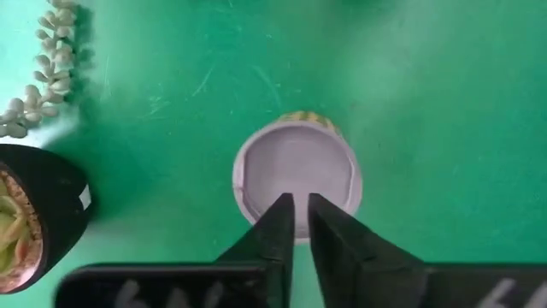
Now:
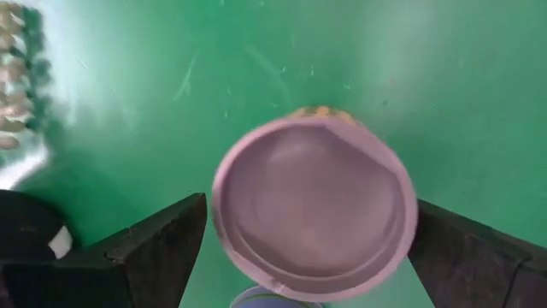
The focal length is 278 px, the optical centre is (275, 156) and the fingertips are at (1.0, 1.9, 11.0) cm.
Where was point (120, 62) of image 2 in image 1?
[152, 59]
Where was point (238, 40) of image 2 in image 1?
[247, 59]
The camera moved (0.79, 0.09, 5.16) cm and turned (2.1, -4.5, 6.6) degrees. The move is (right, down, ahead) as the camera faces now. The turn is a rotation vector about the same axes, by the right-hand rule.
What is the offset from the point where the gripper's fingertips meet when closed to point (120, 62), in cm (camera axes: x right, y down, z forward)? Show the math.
Same point in image 1: (152, 59)
Lens distortion: small
Without the rotation = (152, 59) rotated by (-2.1, 4.5, -6.6) degrees = (169, 86)
Shift in x = 169 − 120 = 49 px
Pixels from centre = 169 − 275 = -106 px
Depth = (focal length × move right − pixels from centre × move ahead) / shift = (278 × 0.79 − (-106) × 5.16) / 49 = (219.62 − (-546.96)) / 49 = 766.58 / 49 = 15.6 cm
Right of the camera ≈ -8.8 cm
Down from the camera ≈ -5.4 cm
From the fingertips = (right, down, depth) − fingertips = (-8.8, -5.4, 15.6) − (1.0, 1.9, 11.0) = (-9.8, -7.3, 4.6) cm
Between the fingers? no
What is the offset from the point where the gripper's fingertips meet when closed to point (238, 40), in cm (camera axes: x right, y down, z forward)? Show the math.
Same point in image 1: (247, 59)
Lens distortion: small
Without the rotation = (247, 59) rotated by (-2.1, 4.5, -6.6) degrees = (259, 73)
Shift in y = 73 − 40 = 33 px
Pixels from centre = 73 − 156 = -83 px
Depth = (focal length × move down − pixels from centre × move ahead) / shift = (278 × 0.09 − (-83) × 5.16) / 33 = (25.02 − (-428.28)) / 33 = 453.3 / 33 = 13.7 cm
Right of the camera = (x − centre x) × depth / focal length = (238 − 275) × 13.7 / 278 = -1.8 cm
Down from the camera = (y − centre y) × depth / focal length = (40 − 156) × 13.7 / 278 = -5.7 cm
From the fingertips = (right, down, depth) − fingertips = (-1.8, -5.7, 13.7) − (1.0, 1.9, 11.0) = (-2.8, -7.6, 2.7) cm
Between the fingers? no
